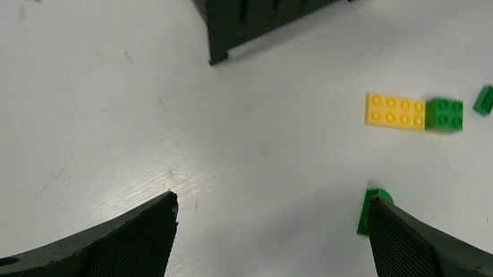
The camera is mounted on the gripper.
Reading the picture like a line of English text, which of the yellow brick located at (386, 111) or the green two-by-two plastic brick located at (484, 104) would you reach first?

The yellow brick

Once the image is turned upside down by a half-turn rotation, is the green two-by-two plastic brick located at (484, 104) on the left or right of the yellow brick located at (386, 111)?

Left

